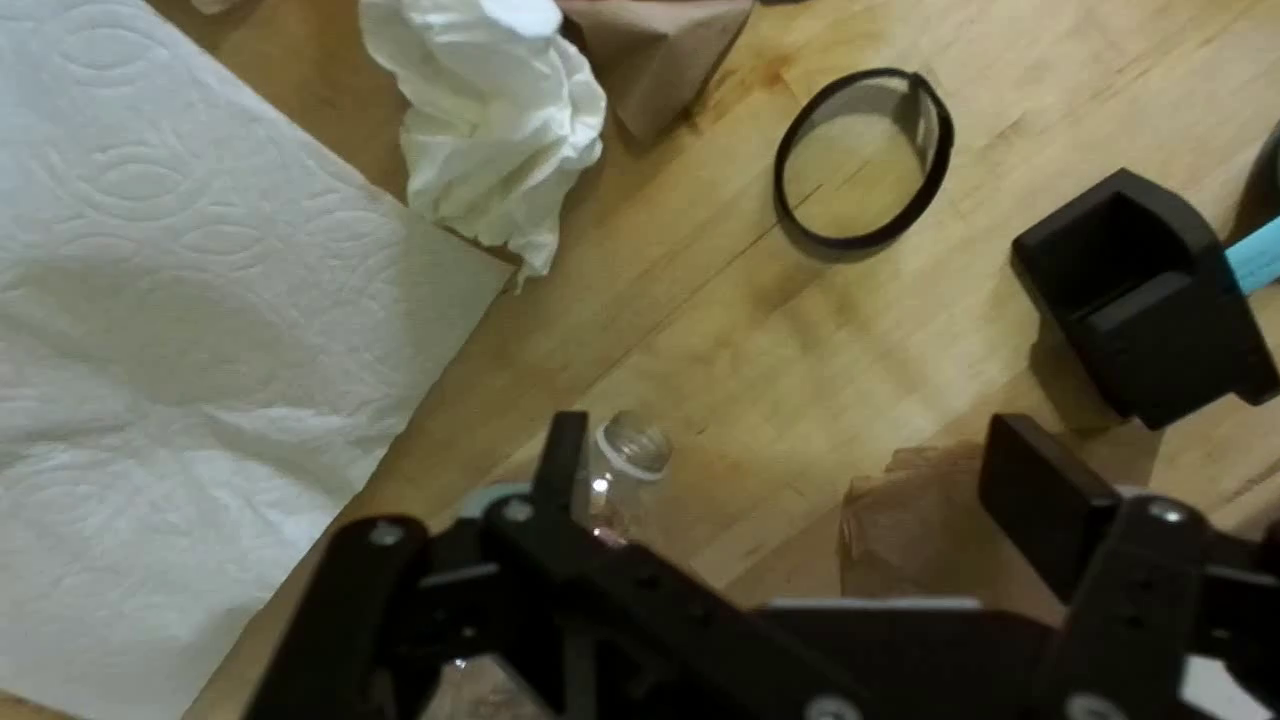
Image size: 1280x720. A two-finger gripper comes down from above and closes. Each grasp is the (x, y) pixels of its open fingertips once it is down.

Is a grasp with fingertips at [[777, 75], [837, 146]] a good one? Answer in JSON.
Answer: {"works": true}

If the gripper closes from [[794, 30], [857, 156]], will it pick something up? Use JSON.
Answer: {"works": true}

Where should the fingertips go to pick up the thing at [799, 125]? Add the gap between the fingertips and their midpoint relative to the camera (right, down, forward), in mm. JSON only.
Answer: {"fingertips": [[794, 63], [845, 135]], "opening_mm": 30, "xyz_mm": [59, -88, 245]}

